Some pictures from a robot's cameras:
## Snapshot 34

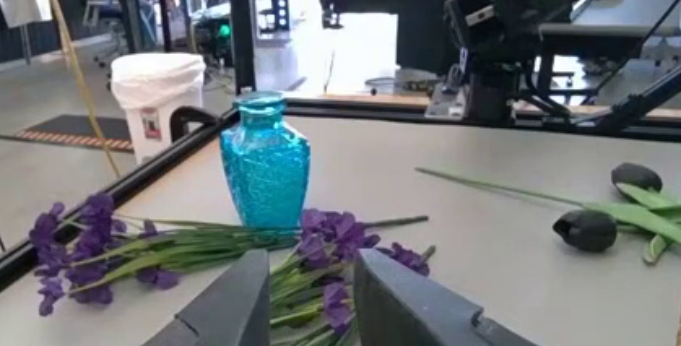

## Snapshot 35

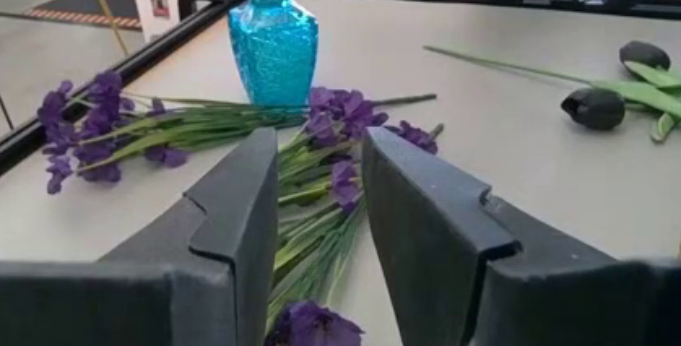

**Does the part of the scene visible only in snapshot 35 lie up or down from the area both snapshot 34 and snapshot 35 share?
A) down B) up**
A)

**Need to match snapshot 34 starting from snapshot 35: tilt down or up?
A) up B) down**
A)

